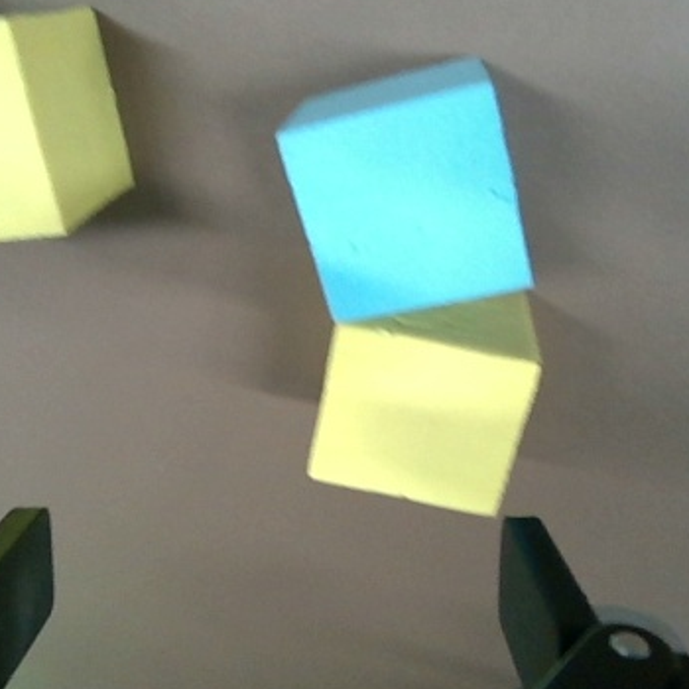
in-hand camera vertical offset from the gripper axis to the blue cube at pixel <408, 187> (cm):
7.9 up
